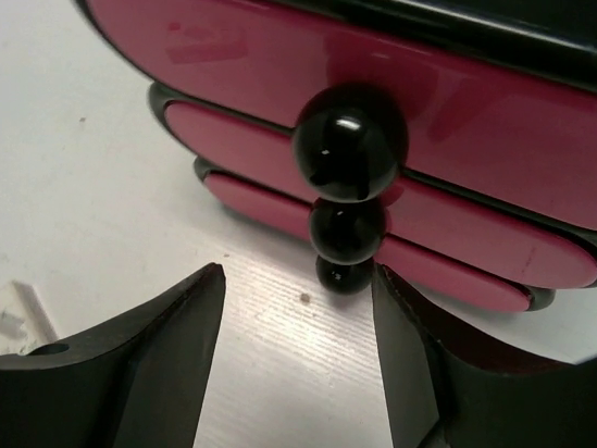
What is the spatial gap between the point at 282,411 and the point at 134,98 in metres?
0.240

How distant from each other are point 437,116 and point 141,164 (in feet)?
0.777

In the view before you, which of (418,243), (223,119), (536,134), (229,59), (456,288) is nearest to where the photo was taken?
(536,134)

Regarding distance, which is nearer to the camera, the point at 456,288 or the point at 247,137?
the point at 247,137

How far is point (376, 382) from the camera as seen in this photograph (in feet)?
0.759

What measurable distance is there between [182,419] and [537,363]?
82 millimetres

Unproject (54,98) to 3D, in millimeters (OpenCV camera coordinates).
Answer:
(-182, -94, 324)

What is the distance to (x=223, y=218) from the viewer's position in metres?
0.276

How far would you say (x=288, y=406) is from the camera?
232 mm

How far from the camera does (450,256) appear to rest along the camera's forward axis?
0.606ft

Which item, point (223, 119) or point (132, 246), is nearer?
point (223, 119)

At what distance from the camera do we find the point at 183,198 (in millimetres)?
283

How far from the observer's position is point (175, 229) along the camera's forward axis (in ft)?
0.906

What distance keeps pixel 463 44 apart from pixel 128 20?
0.317ft

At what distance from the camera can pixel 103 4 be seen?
126 mm

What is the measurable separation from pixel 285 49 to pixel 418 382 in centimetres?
8.6

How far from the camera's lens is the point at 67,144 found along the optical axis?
1.011 ft

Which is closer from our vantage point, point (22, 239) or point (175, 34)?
point (175, 34)

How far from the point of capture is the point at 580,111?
0.285ft

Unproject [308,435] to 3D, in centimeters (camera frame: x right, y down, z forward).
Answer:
(0.5, 11.3, 22.5)

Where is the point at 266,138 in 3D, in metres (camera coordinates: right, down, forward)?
(-0.012, -0.032, 0.161)

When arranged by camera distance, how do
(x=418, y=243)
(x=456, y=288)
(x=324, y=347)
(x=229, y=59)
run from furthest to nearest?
(x=324, y=347)
(x=456, y=288)
(x=418, y=243)
(x=229, y=59)

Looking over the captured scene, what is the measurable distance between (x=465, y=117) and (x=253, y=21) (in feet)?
0.189
